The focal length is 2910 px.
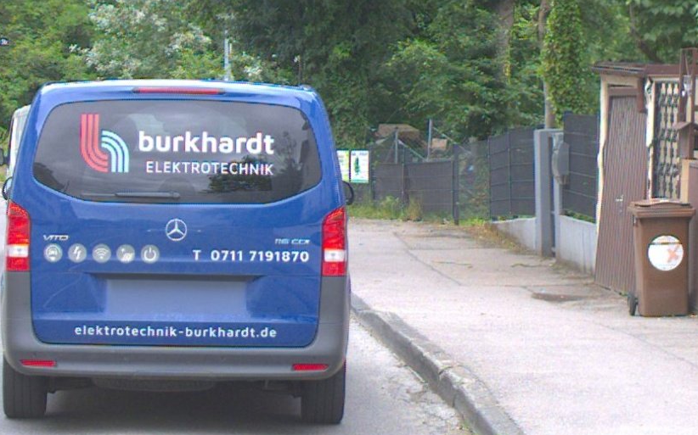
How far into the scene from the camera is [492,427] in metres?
15.8

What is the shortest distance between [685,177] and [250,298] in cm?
1178

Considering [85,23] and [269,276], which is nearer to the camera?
[269,276]

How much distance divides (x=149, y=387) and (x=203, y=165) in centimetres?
263

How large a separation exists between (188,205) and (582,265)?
16755 mm

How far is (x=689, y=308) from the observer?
2323 cm

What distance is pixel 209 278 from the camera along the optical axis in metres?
14.6

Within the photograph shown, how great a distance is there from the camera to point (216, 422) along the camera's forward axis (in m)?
15.7

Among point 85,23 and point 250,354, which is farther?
point 85,23

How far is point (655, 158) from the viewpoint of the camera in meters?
26.7

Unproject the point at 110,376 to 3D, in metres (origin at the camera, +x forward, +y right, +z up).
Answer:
(14.54, -1.19, -0.79)

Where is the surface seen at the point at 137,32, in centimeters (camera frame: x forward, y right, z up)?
(7472, -543, 474)

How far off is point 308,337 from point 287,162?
3.04ft

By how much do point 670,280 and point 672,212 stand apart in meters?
0.54

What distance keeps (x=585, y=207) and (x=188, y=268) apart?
16.7 m

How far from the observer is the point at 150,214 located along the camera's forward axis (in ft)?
47.8

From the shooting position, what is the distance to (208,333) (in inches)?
575

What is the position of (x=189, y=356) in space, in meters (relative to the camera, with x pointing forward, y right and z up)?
(14.57, -0.80, -0.69)

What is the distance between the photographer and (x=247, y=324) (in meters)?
14.7

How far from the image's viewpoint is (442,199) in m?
42.1
